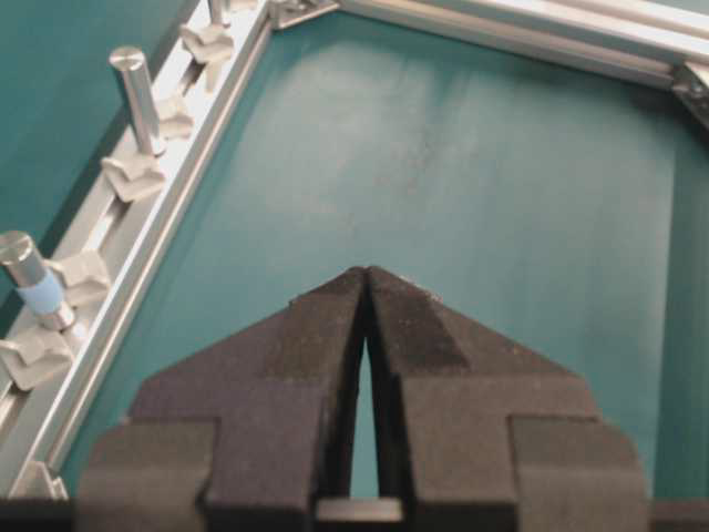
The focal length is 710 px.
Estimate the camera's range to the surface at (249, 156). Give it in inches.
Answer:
Approx. 13.4 in
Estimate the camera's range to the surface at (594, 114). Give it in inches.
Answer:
Approx. 14.4 in
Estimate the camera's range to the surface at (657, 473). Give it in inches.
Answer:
Approx. 10.8 in
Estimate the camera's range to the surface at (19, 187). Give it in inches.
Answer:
Approx. 12.8 in
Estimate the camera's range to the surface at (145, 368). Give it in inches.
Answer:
Approx. 11.2 in
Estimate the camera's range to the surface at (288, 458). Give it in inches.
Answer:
Approx. 2.7 in
